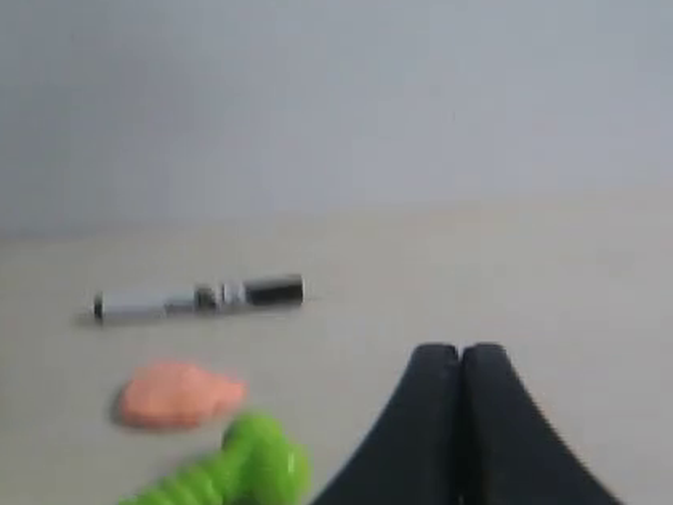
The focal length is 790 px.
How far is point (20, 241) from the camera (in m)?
0.69
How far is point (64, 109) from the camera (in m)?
0.66
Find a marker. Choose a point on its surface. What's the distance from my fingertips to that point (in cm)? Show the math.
Where the fingertips would meet: at (462, 404), depth ≈ 12.0 cm
Marker: at (204, 300), depth ≈ 57.4 cm
Forward = object depth − fingertip depth = 57.4 − 12.0 = 45.4 cm
Right of the fingertips ≈ -18.1 cm
Down from the fingertips ≈ 5.2 cm
Straight-line distance = √(forward² + right² + down²) = √(45.4² + (-18.1)² + 5.2²) = 49.2 cm
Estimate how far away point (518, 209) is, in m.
0.72
